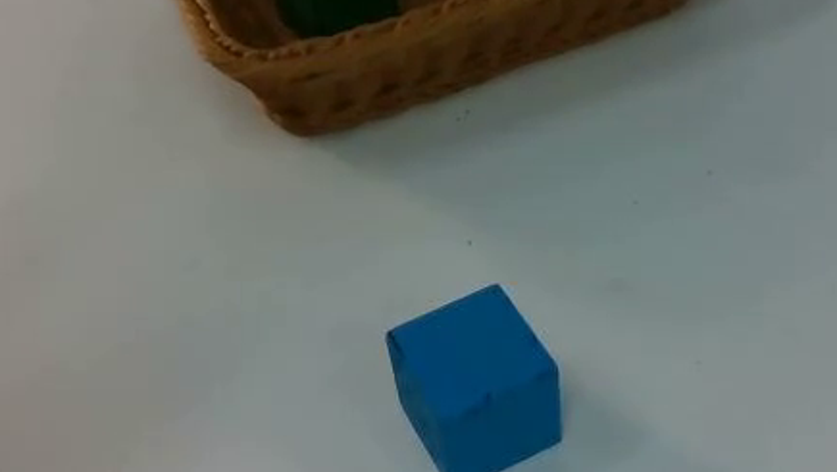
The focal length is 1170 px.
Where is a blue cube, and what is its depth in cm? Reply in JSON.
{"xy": [476, 386], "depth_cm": 42.1}
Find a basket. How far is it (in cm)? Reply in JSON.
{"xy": [420, 58], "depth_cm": 56.8}
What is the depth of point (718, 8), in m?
0.63
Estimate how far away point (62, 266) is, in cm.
55.0
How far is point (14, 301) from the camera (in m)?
0.54
